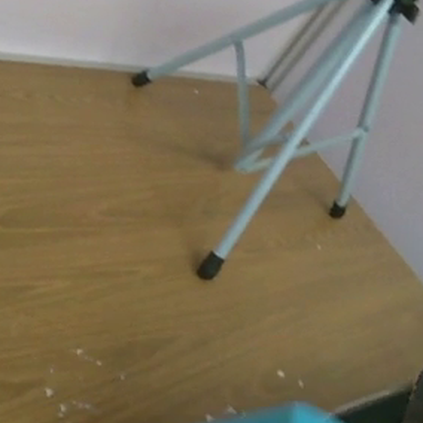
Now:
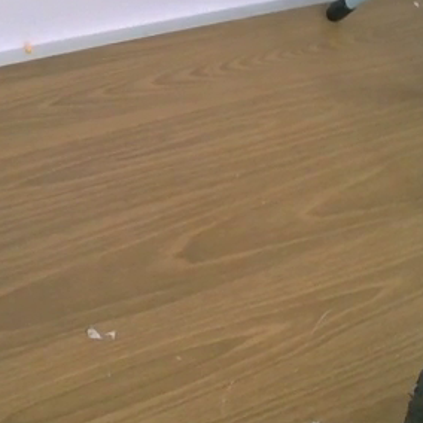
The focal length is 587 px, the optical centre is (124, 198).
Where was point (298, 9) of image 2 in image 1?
[112, 71]
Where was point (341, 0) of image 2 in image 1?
[143, 73]
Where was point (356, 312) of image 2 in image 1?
[120, 283]
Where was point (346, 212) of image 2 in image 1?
[123, 217]
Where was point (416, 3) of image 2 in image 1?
[196, 91]
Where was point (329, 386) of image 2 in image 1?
[93, 328]
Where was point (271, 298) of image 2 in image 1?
[60, 263]
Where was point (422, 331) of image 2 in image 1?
[162, 303]
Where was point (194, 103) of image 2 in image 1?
[22, 117]
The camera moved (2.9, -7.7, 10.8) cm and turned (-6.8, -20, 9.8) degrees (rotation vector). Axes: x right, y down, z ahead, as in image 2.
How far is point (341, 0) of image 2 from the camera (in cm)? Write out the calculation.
In image 1: (143, 73)
Lens distortion: small
Without the rotation = (143, 73) rotated by (6.8, 20, -9.8) degrees = (332, -35)
Disparity in y = -35 − 0 = -35 px
Pixels from centre = -35 − 198 = -233 px
Depth = (focal length × move down − pixels from centre × move ahead) / disparity = (587 × (-7.7) − (-233) × 10.8) / (-35) = (-4519.9 − (-2516.4)) / (-35) = -2003.5 / (-35) = 57.2 cm
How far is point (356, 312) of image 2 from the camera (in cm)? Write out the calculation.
In image 1: (120, 283)
Lens distortion: small
Without the rotation = (120, 283) rotated by (6.8, 20, -9.8) degrees = (341, 197)
Disparity in y = 197 − 312 = -115 px
Pixels from centre = 197 − 198 = -1 px
Depth = (focal length × move down − pixels from centre × move ahead) / disparity = (587 × (-7.7) − (-1) × 10.8) / (-115) = (-4519.9 − (-10.8)) / (-115) = -4509.1 / (-115) = 39.2 cm
